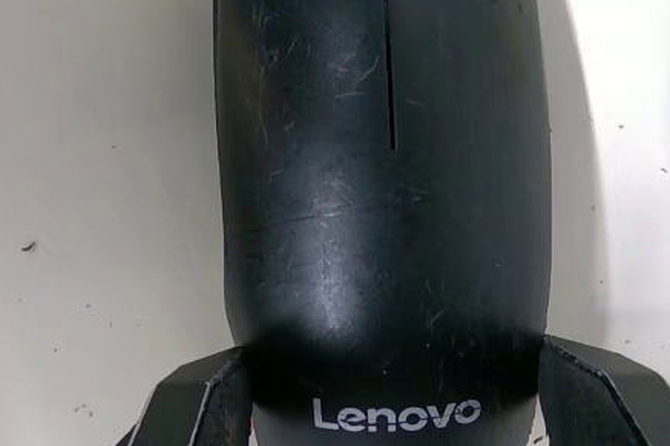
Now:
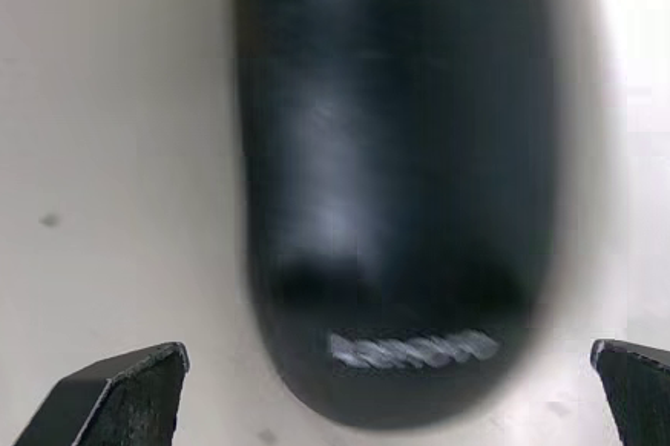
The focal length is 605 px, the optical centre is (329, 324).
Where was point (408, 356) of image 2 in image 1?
moved
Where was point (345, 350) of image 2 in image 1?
moved
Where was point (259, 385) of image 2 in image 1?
hidden
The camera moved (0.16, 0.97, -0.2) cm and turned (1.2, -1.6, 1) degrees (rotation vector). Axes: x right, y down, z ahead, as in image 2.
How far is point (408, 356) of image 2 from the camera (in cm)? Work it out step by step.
In image 1: it moved, so can't triangulate
Depth by eye ≈ 10.1 cm
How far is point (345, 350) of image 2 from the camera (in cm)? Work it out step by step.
In image 1: it moved, so can't triangulate
Depth by eye ≈ 10.1 cm
